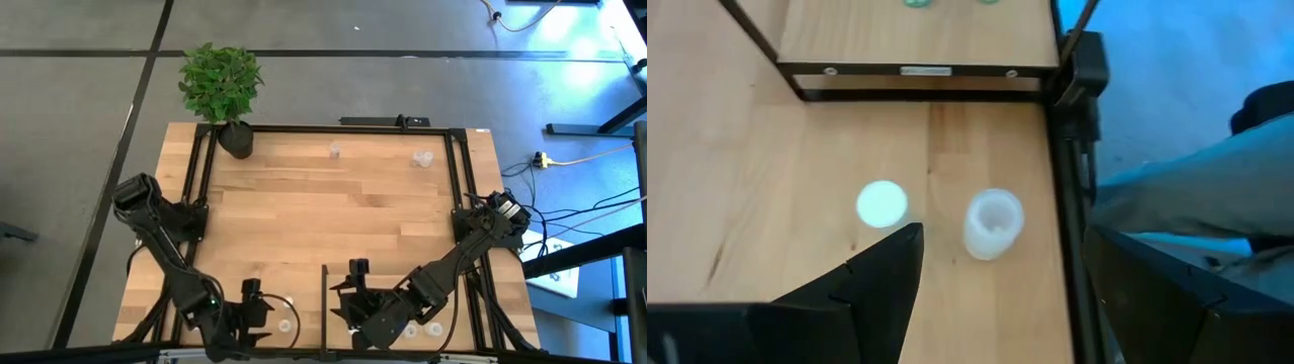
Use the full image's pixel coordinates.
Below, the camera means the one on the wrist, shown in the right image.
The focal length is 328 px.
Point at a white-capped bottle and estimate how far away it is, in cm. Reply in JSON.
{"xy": [881, 203], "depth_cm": 17.6}
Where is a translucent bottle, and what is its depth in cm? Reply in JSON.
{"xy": [994, 222], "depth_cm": 18.0}
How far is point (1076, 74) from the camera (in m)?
0.23
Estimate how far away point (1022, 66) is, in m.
0.24
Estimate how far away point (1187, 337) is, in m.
0.06
